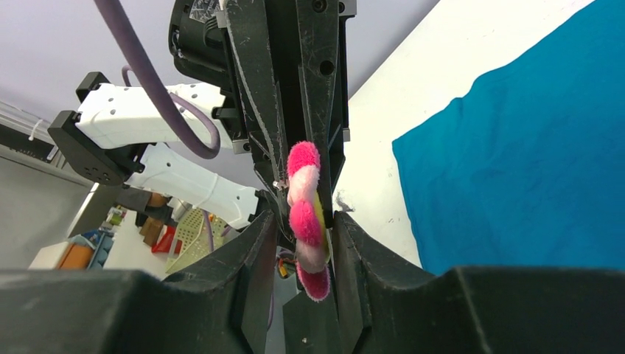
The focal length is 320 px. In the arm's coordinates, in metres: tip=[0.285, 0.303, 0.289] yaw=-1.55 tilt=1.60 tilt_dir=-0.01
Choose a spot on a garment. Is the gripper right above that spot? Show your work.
Garment: pixel (511, 162)
Going straight down, the gripper lands at: (545, 333)
Offset right in the image ≈ 0.046 m (measured parallel to the ground, though from here the point appears left of the landing spot)
Offset up in the image ≈ 0.177 m
Image right, in the arm's axes = (cos(yaw), sin(yaw)) = (cos(-1.55), sin(-1.55)) = (0.021, -1.000)
Image up, in the arm's axes = (-sin(yaw), cos(yaw)) = (1.000, 0.021)
Move = offset right × image right + offset up × image up = 0.046 × (0.021, -1.000) + 0.177 × (1.000, 0.021) = (0.178, -0.042) m
Goal = tip + move = (0.285, 0.303) + (0.178, -0.042) = (0.463, 0.261) m
Distance to move = √(0.178² + (-0.042)²) = 0.183 m
Lined up (within 0.02 m)? 0.183 ≥ 0.02, so no
